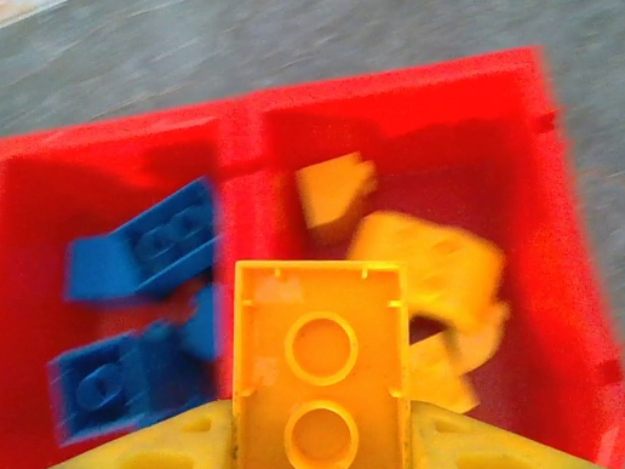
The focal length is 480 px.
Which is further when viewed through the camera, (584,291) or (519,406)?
(519,406)

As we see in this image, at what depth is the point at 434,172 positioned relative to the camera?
0.834 ft

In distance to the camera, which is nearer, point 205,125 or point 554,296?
point 554,296

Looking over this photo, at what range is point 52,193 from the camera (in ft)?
0.77

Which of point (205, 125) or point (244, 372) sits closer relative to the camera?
point (244, 372)

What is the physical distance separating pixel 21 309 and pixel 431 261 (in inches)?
7.12

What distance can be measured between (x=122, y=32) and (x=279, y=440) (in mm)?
331

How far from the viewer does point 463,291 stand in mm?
186

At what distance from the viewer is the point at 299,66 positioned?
0.970 feet

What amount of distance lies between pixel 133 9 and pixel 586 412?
0.36m

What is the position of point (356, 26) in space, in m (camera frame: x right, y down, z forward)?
(0.028, -0.130, 0.297)

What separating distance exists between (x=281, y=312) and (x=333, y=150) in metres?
0.15

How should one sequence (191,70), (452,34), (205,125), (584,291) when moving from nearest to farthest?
(584,291) → (205,125) → (452,34) → (191,70)

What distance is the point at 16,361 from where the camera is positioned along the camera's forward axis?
0.20m

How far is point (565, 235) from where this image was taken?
0.16m

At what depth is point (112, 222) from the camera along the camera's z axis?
28.2 centimetres

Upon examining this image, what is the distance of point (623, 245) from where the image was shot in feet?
0.74

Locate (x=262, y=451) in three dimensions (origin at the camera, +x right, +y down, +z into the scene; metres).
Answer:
(-0.009, 0.039, 0.083)

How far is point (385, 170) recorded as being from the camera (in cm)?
25.2

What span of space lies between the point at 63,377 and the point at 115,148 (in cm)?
9.9

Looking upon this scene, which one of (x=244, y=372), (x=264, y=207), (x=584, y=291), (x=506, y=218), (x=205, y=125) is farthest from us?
(x=506, y=218)

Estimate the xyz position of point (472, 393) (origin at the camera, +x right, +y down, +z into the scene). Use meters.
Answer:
(0.074, 0.073, 0.213)

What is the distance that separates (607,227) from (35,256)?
0.912 feet
